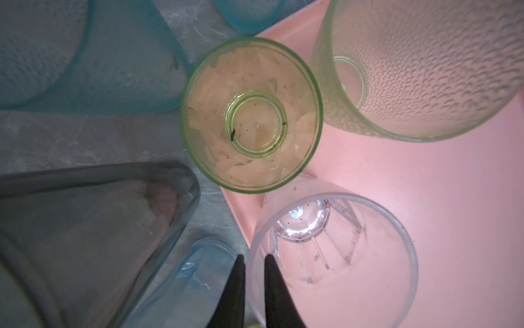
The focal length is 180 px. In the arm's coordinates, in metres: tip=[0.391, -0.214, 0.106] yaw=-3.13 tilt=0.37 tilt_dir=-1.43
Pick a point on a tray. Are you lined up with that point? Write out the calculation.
Tray: at (450, 186)
Going straight down, the gripper lands at: (260, 206)
Gap right in the image ~ 0.174 m
Gap up in the image ~ 0.021 m
Image right, in the arm's axes = (cos(yaw), sin(yaw)) = (cos(-3.13), sin(-3.13)) = (-1.000, -0.012)
Image up, in the arm's axes = (-sin(yaw), cos(yaw)) = (0.012, -1.000)
Move = gap right * image right + gap up * image up = 0.174 * (-1.000, -0.012) + 0.021 * (0.012, -1.000) = (-0.174, -0.023) m
Goal = tip + move = (0.391, -0.214) + (-0.174, -0.023) = (0.217, -0.237) m
Length of the move = sqrt((-0.174)**2 + (-0.023)**2) = 0.176 m
Lined up (within 0.02 m)? 0.176 >= 0.02, so no
